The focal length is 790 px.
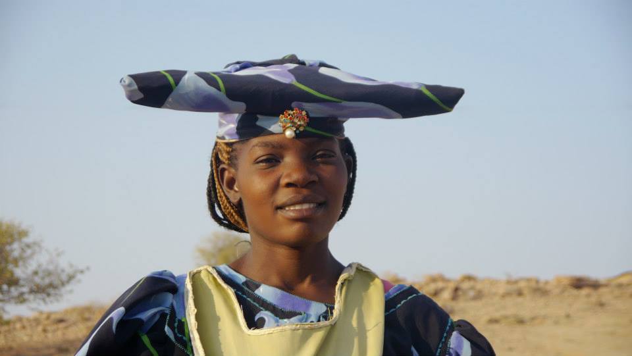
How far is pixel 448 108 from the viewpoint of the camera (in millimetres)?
3283

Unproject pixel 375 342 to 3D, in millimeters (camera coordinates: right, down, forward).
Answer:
(239, 660, 3186)

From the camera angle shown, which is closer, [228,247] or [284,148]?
[284,148]

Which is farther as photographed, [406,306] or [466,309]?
[466,309]

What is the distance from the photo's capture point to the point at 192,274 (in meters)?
3.26

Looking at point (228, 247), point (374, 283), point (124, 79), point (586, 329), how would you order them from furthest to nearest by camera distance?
1. point (228, 247)
2. point (586, 329)
3. point (374, 283)
4. point (124, 79)

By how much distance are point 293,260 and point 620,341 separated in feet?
23.9

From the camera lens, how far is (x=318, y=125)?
10.6ft

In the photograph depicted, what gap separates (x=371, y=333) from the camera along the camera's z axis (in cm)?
322

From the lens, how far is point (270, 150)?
3.23 metres

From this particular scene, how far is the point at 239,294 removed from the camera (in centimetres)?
326

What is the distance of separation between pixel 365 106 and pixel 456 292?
9.53 m

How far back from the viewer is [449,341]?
3311 mm

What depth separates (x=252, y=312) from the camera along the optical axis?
126 inches

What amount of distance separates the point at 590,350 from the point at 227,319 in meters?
7.11

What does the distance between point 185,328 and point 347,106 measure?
1079 mm

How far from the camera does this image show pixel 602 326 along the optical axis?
10.1m

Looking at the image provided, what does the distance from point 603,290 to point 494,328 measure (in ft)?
8.25

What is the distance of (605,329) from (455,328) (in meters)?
7.34

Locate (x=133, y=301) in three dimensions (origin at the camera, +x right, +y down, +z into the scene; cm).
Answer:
(-70, 47, 305)

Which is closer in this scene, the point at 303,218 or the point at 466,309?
the point at 303,218

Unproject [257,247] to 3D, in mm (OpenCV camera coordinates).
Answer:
(-251, 295, 3385)

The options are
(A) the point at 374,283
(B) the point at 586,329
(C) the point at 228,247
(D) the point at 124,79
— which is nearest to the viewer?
(D) the point at 124,79
